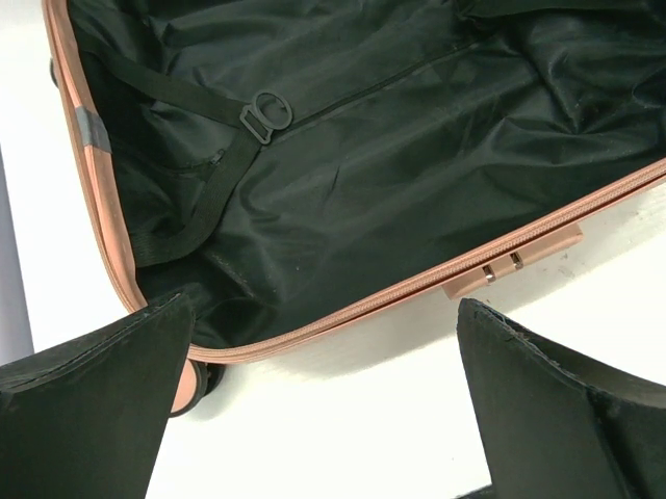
Relative to the camera, is the spot at pixel <527, 421> farther off than the luggage at pixel <367, 156>? Nope
does the spot at pixel <398, 211> sit further than 80 cm away from the lens Nope
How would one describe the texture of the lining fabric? The lining fabric is smooth and slightly shiny, with many creases and wrinkles.
how far apart the spot at pixel <398, 211> and the luggage at pixel <367, 156>
Reply in plain English. 5.3 cm or so.
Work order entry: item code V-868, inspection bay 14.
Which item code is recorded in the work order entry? The recorded item code is V-868.
From the camera, how far is the spot at pixel <55, 49>? Reply in plain English. Approximately 31.9 cm.
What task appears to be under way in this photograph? Possibly packing or handling a suitcase.
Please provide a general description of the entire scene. An open suitcase with a dark fabric lining and a pinkish-copper edge lies on a pale surface. A strap with a buckle rests inside it, and a wheel is visible at one corner. Two dark gripper fingers extend into the view from the lower left and lower right.
